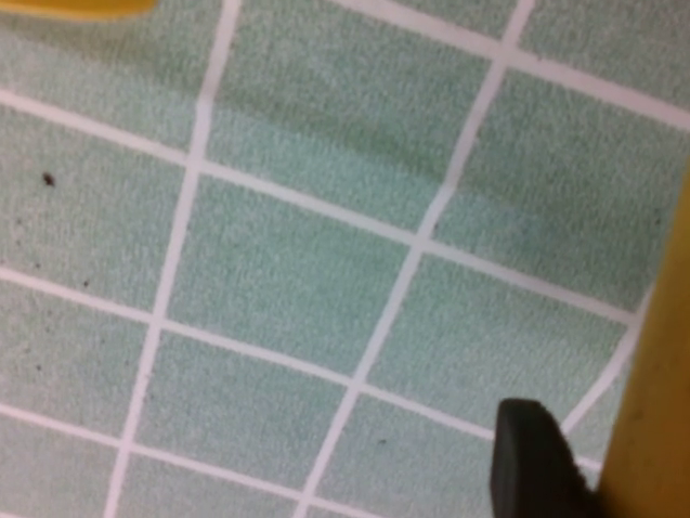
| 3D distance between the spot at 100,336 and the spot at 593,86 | 4.6 inches |
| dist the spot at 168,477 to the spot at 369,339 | 2.7 inches |
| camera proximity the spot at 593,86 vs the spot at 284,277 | the spot at 593,86 |
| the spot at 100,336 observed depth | 5.9 inches |
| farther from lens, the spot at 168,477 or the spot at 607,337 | the spot at 168,477 |
